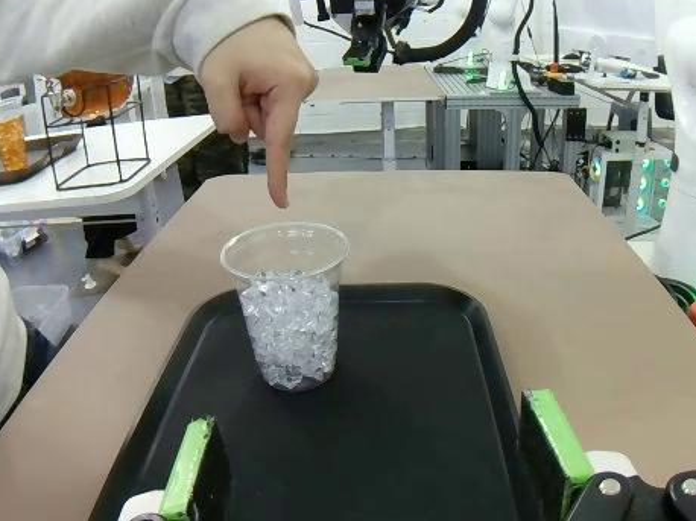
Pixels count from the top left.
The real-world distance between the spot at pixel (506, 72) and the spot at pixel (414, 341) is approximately 2.17 meters.
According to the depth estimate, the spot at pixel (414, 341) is 0.46 meters from the camera.
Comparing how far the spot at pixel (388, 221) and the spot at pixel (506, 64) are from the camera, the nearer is the spot at pixel (388, 221).
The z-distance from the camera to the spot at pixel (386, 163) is 2.56 meters.
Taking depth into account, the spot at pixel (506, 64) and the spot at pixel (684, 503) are 2.49 meters apart.
